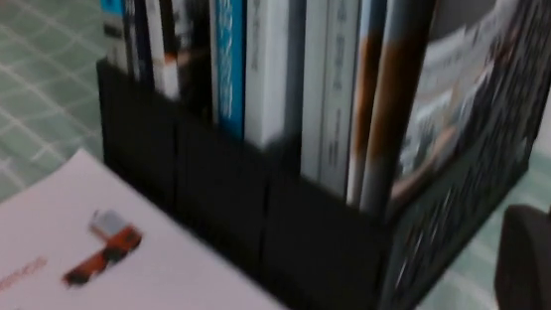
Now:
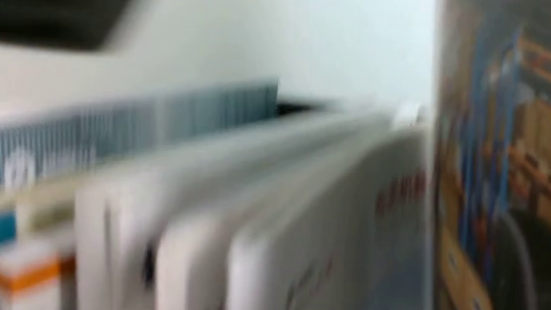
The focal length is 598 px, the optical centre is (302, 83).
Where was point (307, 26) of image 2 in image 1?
out of view
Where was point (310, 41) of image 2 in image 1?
out of view
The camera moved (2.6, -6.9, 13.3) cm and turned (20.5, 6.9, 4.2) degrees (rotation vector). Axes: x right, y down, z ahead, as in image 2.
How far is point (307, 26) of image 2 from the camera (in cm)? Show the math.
In image 1: out of view, so can't triangulate
Depth by eye ≈ 42.7 cm
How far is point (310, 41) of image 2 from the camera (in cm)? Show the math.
In image 1: out of view, so can't triangulate
Depth by eye ≈ 42.8 cm
